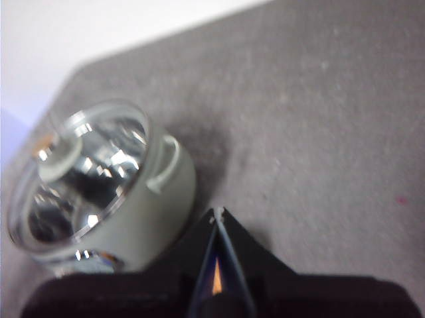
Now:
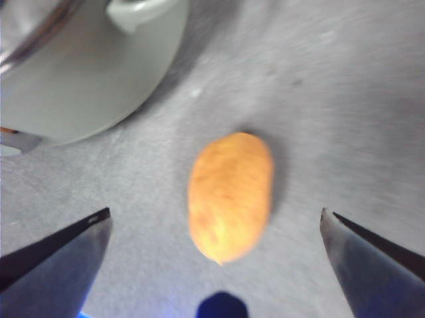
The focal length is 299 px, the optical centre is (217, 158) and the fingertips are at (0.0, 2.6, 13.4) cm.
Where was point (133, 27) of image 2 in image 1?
[159, 190]
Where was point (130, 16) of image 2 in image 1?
[157, 185]
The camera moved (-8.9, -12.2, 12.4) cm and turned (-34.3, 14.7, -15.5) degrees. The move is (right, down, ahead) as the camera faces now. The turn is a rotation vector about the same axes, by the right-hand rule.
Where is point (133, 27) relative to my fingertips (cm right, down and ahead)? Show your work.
In image 1: (159, 190)
Lens distortion: small
With the camera's turn undone = (159, 190) rotated by (34.3, -14.7, 15.5) degrees = (76, -43)
Disparity in y = -43 - 27 = -70 px
Pixels from centre = -43 - 158 = -201 px
Depth = (focal length * move down - pixels from centre * move ahead) / disparity = (299 * (-12.2) - (-201) * 12.4) / (-70) = (-3647.8 - (-2492.4)) / (-70) = -1155.4 / (-70) = 16.5 cm
Right of the camera = (x - centre x) * depth / focal length = (133 - 217) * 16.5 / 299 = -4.6 cm
Down from the camera = (y - centre y) * depth / focal length = (27 - 158) * 16.5 / 299 = -7.2 cm
From the fingertips = (right, down, depth) - fingertips = (-4.6, -7.2, 16.5) - (0.0, 2.6, 13.4) = (-4.6, -9.8, 3.1) cm
Would the fingertips close on that exact spot? no
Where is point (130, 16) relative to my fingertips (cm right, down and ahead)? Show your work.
In image 1: (157, 185)
Lens distortion: small
With the camera's turn undone = (157, 185) rotated by (34.3, -14.7, 15.5) degrees = (73, -52)
Disparity in y = -52 - 16 = -68 px
Pixels from centre = -52 - 158 = -210 px
Depth = (focal length * move down - pixels from centre * move ahead) / disparity = (299 * (-12.2) - (-210) * 12.4) / (-68) = (-3647.8 - (-2604)) / (-68) = -1043.8 / (-68) = 15.3 cm
Right of the camera = (x - centre x) * depth / focal length = (130 - 217) * 15.3 / 299 = -4.5 cm
Down from the camera = (y - centre y) * depth / focal length = (16 - 158) * 15.3 / 299 = -7.3 cm
From the fingertips = (right, down, depth) - fingertips = (-4.5, -7.3, 15.3) - (0.0, 2.6, 13.4) = (-4.5, -9.9, 1.9) cm
Would the fingertips close on that exact spot? no
